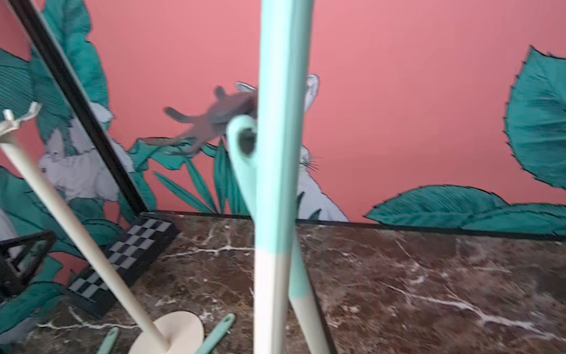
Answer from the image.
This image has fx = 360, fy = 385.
point 233,52 z-depth (mm): 646
3D dist point 283,66 to point 378,4 (mm): 523
farther target (point 506,333, point 145,342): point 145,342
sensor-to-point 288,228 distance (mm): 77
point 429,81 to point 288,228 dist (mm): 537
distance camera to point 429,81 (mm): 546
Distance (point 233,52, point 145,342) (mm): 504
depth of point 378,4 (mm): 516
